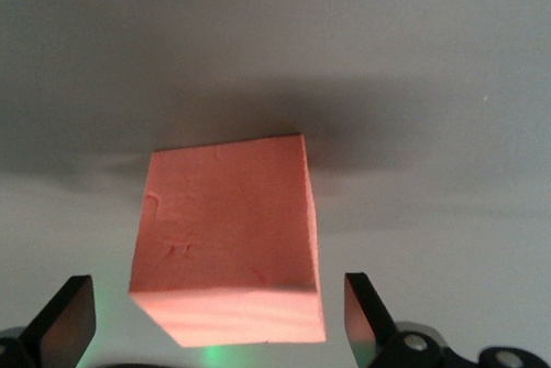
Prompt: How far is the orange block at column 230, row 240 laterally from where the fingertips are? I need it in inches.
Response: Right by 0.2 inches.

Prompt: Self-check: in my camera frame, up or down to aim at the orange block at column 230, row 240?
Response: Up.

